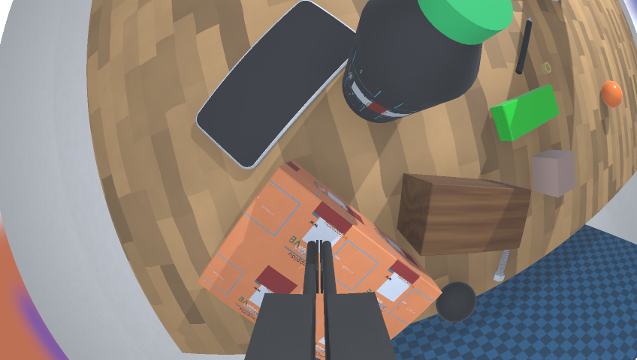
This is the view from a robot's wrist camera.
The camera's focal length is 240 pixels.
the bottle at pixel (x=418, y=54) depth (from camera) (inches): 2.8
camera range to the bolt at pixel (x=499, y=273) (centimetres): 19.4
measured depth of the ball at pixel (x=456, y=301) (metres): 0.170
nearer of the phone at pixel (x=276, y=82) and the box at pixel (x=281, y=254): box
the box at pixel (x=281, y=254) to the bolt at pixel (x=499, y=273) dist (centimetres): 23.3
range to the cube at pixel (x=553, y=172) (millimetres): 152
